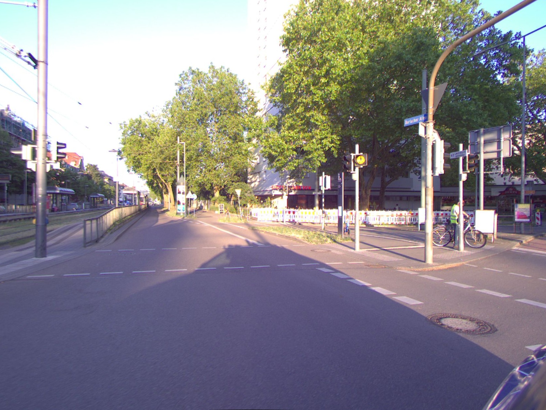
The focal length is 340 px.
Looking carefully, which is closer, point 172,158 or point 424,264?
point 424,264

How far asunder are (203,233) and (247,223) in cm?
943

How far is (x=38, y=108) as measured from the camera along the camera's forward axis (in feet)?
29.5

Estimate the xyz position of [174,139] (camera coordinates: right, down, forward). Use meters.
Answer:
(-16.78, -10.63, 56.59)

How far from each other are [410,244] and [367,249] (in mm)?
2162

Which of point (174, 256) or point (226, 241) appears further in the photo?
point (226, 241)

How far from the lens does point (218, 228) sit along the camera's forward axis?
21.8 m

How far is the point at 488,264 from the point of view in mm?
9283

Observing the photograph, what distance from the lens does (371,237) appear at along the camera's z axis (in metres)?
15.0

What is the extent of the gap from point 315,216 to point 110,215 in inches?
776

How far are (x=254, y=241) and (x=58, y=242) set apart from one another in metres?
7.59

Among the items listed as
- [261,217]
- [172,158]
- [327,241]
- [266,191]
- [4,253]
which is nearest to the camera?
[4,253]

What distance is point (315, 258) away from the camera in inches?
383

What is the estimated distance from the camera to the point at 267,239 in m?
14.7

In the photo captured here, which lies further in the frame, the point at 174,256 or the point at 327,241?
the point at 327,241

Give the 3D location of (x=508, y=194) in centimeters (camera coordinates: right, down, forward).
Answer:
(3268, -143, 4936)

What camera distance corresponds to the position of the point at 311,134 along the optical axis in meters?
26.6

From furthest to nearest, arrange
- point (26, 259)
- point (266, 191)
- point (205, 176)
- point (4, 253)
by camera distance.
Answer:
point (205, 176) → point (266, 191) → point (4, 253) → point (26, 259)

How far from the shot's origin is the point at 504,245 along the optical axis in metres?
13.0

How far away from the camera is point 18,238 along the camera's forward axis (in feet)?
45.2

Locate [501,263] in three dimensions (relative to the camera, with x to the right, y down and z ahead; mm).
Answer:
(6076, 1502, 9475)

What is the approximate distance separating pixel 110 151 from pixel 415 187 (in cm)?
4342

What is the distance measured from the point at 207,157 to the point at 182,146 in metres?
4.33
